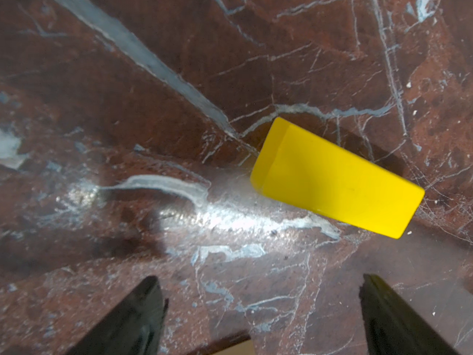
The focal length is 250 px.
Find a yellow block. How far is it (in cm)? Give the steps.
Pixel: (308, 173)
Edge pixels: (321, 214), (351, 153)
Span in pixels = √((351 − 321)² + (214 − 153)²) = 68 px
Actual span ≈ 2.9 cm
Depth = focal length × actual span ÷ span in pixels = 250 × 2.9 ÷ 68 = 10.7 cm
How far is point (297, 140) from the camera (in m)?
0.097
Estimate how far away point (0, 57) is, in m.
0.074
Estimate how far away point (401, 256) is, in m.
0.167
